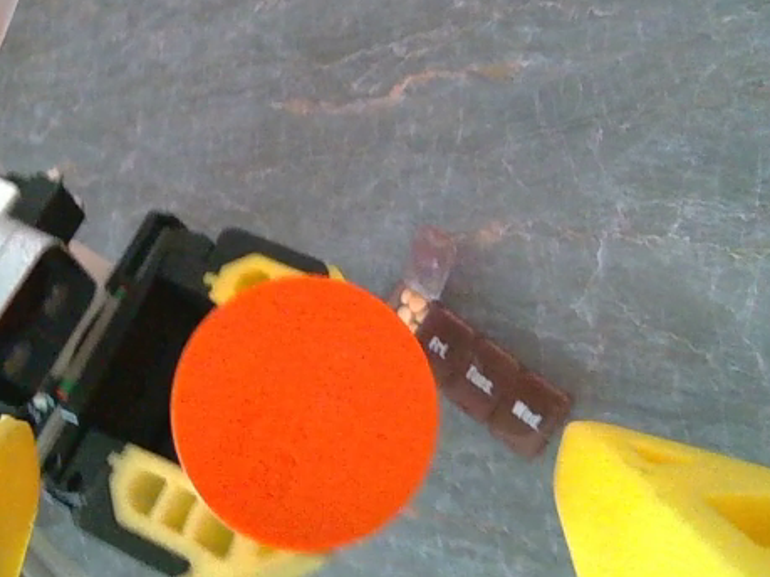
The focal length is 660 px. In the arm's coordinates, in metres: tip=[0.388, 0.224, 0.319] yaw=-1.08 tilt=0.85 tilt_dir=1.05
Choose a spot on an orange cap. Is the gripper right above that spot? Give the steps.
Orange cap: at (306, 400)
Where the gripper would land: (392, 432)
Gap right in the picture ≈ -0.014 m
Gap up in the picture ≈ 0.005 m
Picture right, in the arm's axes = (cos(yaw), sin(yaw)) = (cos(-1.08), sin(-1.08)) = (0.471, -0.882)
Picture up, in the arm's axes = (-sin(yaw), cos(yaw)) = (0.882, 0.471)
Move = gap right · picture right + gap up · picture up = -0.014 · (0.471, -0.882) + 0.005 · (0.882, 0.471) = (-0.002, 0.015) m
Goal = tip + move = (0.388, 0.224) + (-0.002, 0.015) = (0.386, 0.239) m
Length of the move = √((-0.002)² + 0.015²) = 0.015 m
Lined up (within 0.02 m)? 0.015 < 0.02, so yes
